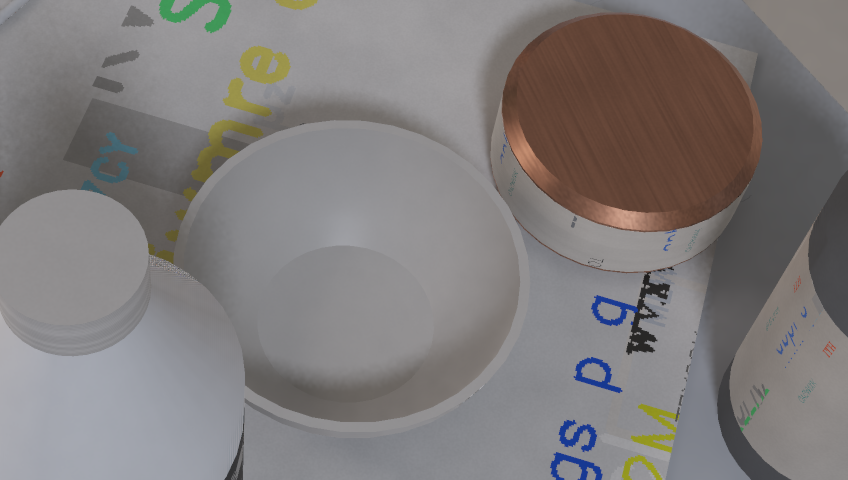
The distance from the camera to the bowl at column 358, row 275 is 52 centimetres.
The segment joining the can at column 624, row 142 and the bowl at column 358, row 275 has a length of 9 centimetres.
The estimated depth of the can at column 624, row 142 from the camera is 52 centimetres.
